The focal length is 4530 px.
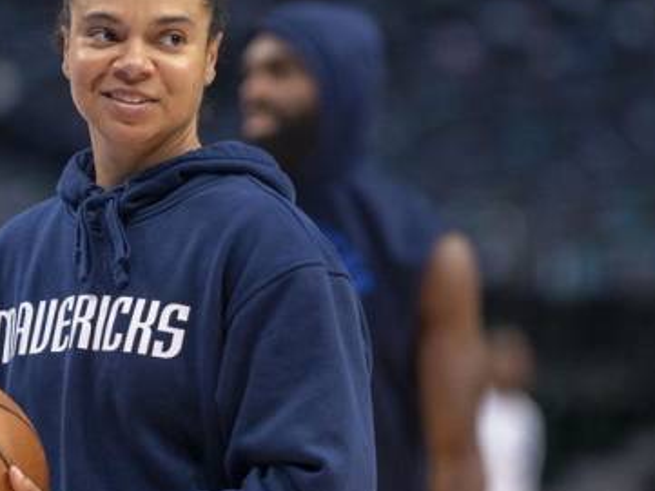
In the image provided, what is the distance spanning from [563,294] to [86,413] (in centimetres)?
2270

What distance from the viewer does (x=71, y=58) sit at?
18.0ft

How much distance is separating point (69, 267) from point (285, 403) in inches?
21.5

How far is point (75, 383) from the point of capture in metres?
5.37

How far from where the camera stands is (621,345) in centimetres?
2802

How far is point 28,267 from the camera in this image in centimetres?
574

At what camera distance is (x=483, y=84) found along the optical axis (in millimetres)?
34223

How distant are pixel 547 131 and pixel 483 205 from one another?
3641 millimetres

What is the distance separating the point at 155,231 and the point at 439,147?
26.6m

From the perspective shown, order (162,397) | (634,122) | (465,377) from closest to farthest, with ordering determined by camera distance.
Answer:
1. (162,397)
2. (465,377)
3. (634,122)

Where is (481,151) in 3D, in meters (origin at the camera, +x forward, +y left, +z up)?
(32.25, -1.10, 0.67)

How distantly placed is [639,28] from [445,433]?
26437 mm

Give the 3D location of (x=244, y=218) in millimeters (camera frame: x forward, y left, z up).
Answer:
(5332, 98, 32)

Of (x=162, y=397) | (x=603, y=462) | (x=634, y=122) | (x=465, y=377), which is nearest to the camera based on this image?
(x=162, y=397)

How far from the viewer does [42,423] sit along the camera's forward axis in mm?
5494

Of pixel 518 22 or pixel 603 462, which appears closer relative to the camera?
pixel 603 462

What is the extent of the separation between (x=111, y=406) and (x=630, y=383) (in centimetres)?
2276

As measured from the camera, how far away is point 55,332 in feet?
18.0

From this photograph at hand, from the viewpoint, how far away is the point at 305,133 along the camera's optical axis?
8902 millimetres

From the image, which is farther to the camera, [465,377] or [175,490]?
[465,377]

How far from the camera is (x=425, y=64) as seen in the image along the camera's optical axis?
3422cm

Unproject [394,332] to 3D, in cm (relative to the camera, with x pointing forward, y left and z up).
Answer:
(913, -14, -18)

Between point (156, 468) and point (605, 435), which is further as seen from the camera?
point (605, 435)
